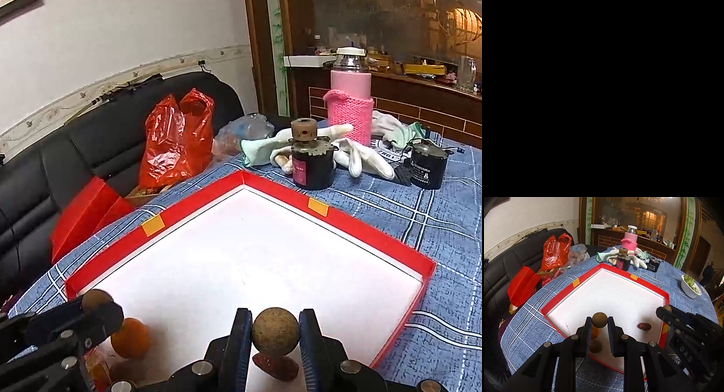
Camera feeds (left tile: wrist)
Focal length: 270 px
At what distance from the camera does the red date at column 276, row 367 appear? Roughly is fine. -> Approximately 15 centimetres.
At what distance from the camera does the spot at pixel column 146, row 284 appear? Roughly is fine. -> Approximately 25 centimetres.
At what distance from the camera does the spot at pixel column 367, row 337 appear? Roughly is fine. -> Approximately 16 centimetres.
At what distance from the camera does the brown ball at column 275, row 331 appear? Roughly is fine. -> Approximately 10 centimetres.
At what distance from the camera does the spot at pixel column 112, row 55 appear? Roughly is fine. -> Approximately 113 centimetres.
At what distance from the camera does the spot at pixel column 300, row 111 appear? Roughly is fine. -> Approximately 144 centimetres.
